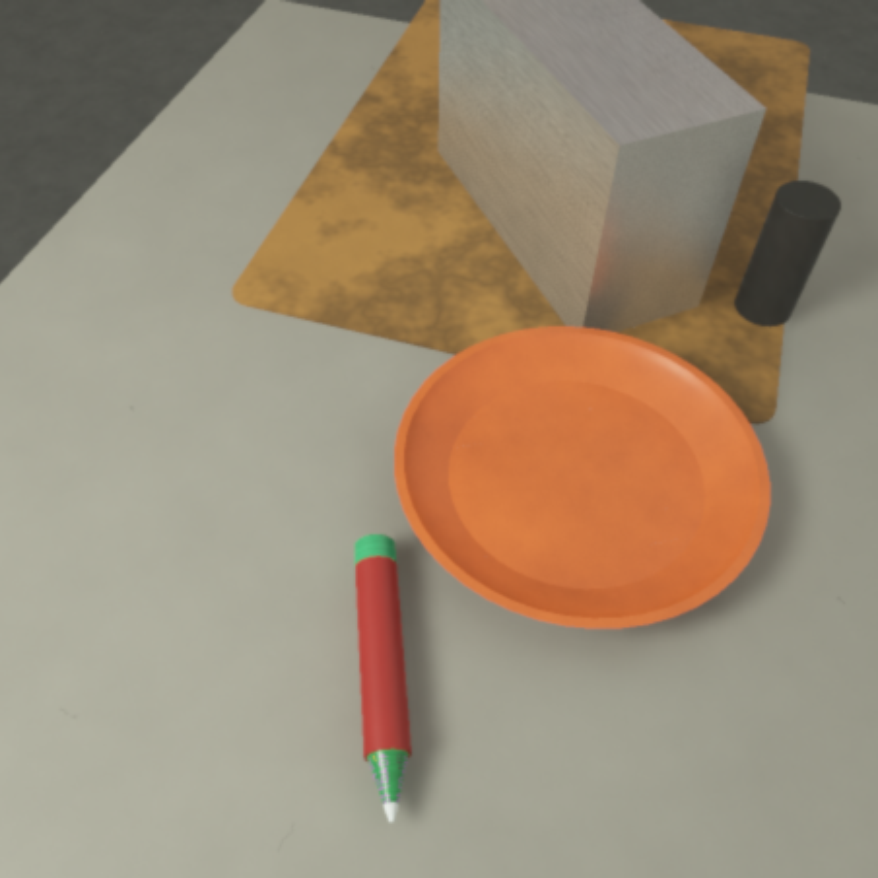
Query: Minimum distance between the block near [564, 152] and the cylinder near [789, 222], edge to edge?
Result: 2.1 cm.
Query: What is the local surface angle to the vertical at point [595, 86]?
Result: 90 degrees.
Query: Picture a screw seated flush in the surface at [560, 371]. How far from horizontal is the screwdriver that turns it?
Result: 63 degrees.
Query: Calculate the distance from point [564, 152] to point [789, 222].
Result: 12.0 cm.
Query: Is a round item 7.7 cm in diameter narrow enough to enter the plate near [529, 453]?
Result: Yes.
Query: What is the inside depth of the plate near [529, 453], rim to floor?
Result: 1.4 cm.
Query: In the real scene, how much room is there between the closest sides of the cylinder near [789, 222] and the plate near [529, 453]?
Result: 7.0 cm.
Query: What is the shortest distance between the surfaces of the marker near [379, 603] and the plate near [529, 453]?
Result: 1.1 cm.
